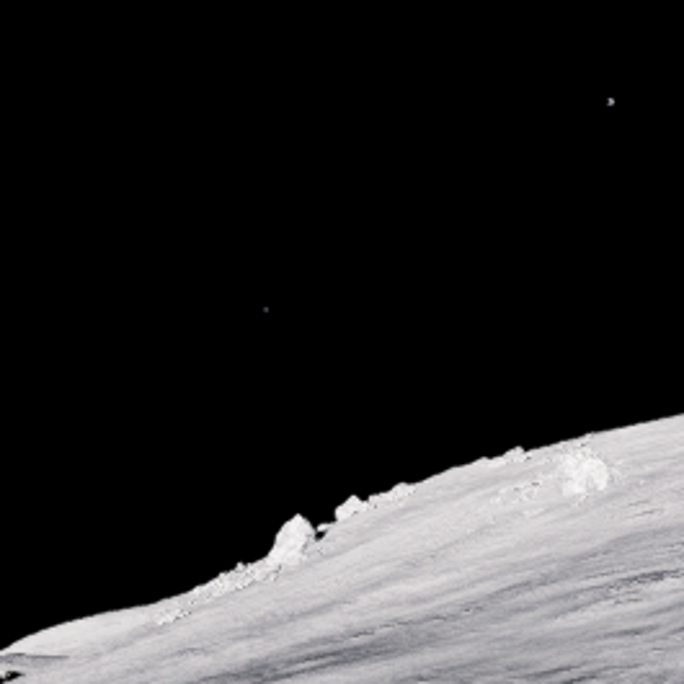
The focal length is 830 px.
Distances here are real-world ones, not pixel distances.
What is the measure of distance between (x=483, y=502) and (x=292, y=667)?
28.7 meters

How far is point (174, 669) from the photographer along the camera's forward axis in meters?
32.3

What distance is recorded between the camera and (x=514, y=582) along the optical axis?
25606mm

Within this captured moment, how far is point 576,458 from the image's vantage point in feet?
138

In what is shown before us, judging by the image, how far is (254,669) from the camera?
23682 millimetres

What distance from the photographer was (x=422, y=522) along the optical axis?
4912cm

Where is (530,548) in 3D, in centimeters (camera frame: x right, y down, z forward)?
(776, 858, 3250)

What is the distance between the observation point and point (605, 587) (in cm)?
1879

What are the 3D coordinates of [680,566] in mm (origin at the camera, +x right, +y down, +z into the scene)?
(8197, 5430, 18573)

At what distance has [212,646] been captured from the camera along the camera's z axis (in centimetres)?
3583

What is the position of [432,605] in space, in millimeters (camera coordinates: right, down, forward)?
(2999, 8896, 26410)

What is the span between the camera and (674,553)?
20.9 m

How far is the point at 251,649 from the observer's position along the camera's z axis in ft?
100
